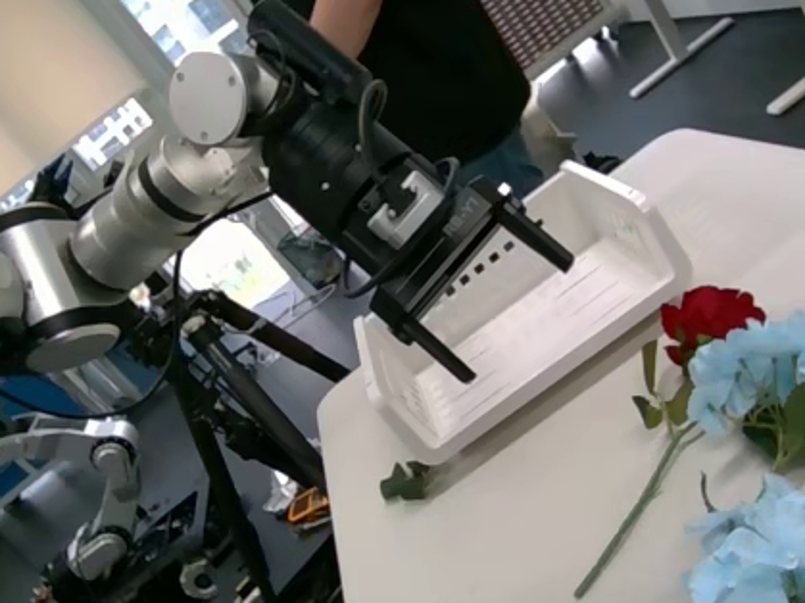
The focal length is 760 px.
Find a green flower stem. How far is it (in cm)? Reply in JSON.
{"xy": [679, 440], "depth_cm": 66.5}
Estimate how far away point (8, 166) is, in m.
4.199
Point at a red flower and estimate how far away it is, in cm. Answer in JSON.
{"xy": [707, 312], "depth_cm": 65.5}
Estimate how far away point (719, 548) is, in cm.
43.7
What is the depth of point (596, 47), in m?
4.783
